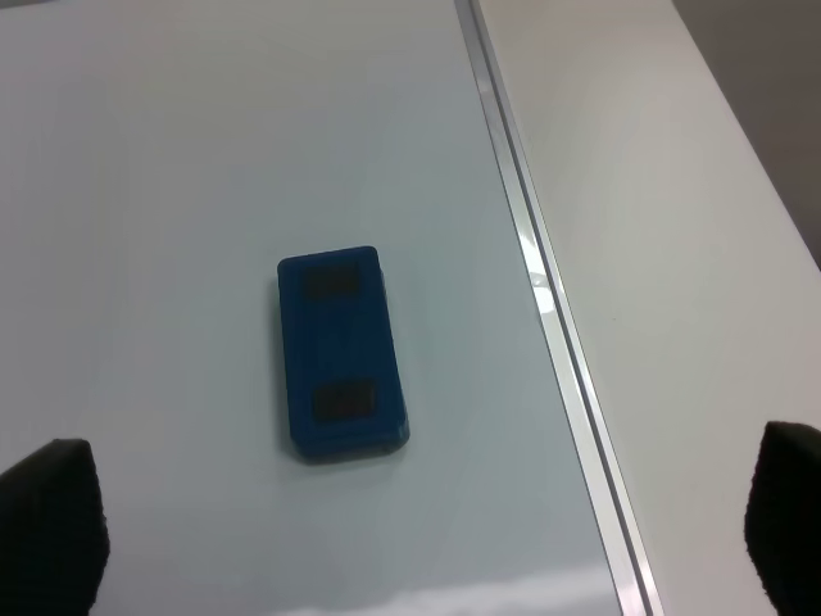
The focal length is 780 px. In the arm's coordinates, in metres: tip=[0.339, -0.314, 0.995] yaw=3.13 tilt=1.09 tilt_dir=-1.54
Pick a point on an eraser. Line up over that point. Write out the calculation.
Eraser: at (341, 352)
Where the gripper would land: below the picture
Offset right in the picture: about -0.045 m
Offset up in the picture: about 0.176 m
Picture right, in the arm's axes = (cos(yaw), sin(yaw)) = (cos(3.13), sin(3.13)) = (-1.000, 0.012)
Picture up, in the arm's axes = (-sin(yaw), cos(yaw)) = (-0.012, -1.000)
Move = offset right * picture right + offset up * picture up = -0.045 * (-1.000, 0.012) + 0.176 * (-0.012, -1.000) = (0.043, -0.177) m
Goal = tip + move = (0.339, -0.314) + (0.043, -0.177) = (0.382, -0.491) m
Length of the move = sqrt(0.043^2 + (-0.177)^2) = 0.182 m
Lined up already (within 0.02 m)? 0.182 >= 0.02, so no
